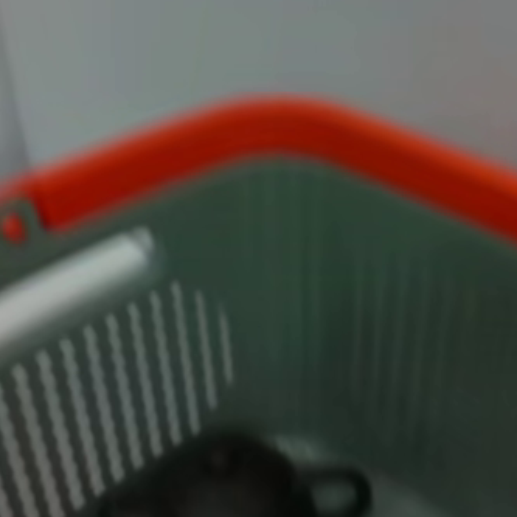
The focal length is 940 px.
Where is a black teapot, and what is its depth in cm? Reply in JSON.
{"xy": [225, 485], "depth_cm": 40.8}
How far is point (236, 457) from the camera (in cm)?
42.6
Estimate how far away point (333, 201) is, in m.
0.386
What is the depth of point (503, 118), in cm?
40.1
